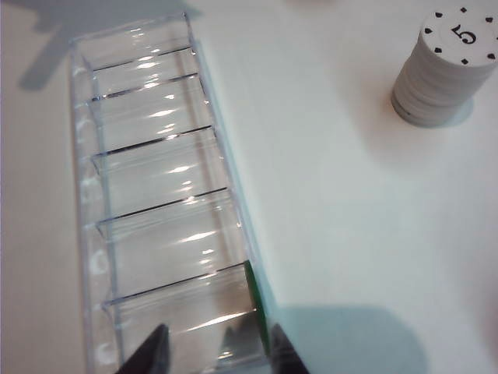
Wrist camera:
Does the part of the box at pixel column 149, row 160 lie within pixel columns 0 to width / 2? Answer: yes
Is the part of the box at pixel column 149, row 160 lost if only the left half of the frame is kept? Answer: no
